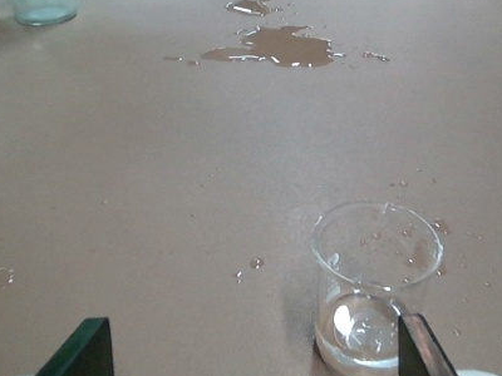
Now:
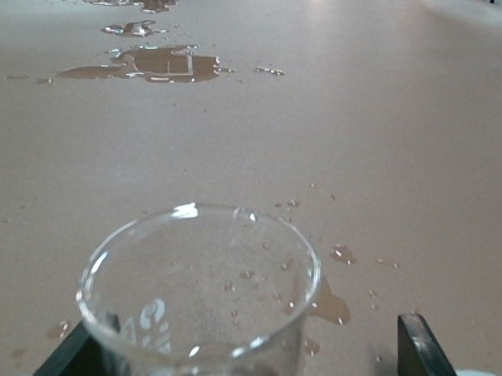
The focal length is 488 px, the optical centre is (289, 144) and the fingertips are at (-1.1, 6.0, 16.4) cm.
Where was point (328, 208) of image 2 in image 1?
[430, 189]
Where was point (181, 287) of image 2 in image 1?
[347, 248]
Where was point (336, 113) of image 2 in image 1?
[436, 102]
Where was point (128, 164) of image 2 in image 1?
[273, 146]
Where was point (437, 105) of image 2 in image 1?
out of view
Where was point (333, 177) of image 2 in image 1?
[433, 163]
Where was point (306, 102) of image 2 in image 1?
[410, 90]
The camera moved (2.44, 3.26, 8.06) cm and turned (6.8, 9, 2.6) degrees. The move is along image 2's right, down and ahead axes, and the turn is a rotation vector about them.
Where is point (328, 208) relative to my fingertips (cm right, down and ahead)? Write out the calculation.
In image 1: (430, 189)
Lens distortion: small
Corrected for the turn = (430, 189) rotated by (-6.8, -9, -2.6) degrees = (355, 241)
Shift in y = 241 - 208 = 33 px
Pixels from centre = 241 - 144 = 97 px
Depth = (focal length · move down - pixels from centre · move ahead) / shift = (488 · 3.26 - 97 · 8.06) / 33 = (1590.88 - 781.82) / 33 = 809.06 / 33 = 24.5 cm
Right of the camera = (x - centre x) · depth / focal length = (328 - 289) · 24.5 / 488 = 2.0 cm
Down from the camera = (y - centre y) · depth / focal length = (208 - 144) · 24.5 / 488 = 3.2 cm
Offset = (right, down, depth) - fingertips = (2.0, 3.2, 24.5) - (-1.1, 6.0, 16.4) = (3.1, -2.8, 8.1) cm
Would the fingertips close on that exact spot? no
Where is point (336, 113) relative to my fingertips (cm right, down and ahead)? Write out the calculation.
In image 1: (436, 102)
Lens distortion: small
Corrected for the turn = (436, 102) rotated by (-6.8, -9, -2.6) degrees = (354, 156)
Shift in y = 156 - 113 = 43 px
Pixels from centre = 156 - 144 = 12 px
Depth = (focal length · move down - pixels from centre · move ahead) / shift = (488 · 3.26 - 12 · 8.06) / 43 = (1590.88 - 96.72) / 43 = 1494.16 / 43 = 34.7 cm
Right of the camera = (x - centre x) · depth / focal length = (336 - 289) · 34.7 / 488 = 3.3 cm
Down from the camera = (y - centre y) · depth / focal length = (113 - 144) · 34.7 / 488 = -2.2 cm
Offset = (right, down, depth) - fingertips = (3.3, -2.2, 34.7) - (-1.1, 6.0, 16.4) = (4.4, -8.2, 18.3) cm
Would the fingertips close on that exact spot? no
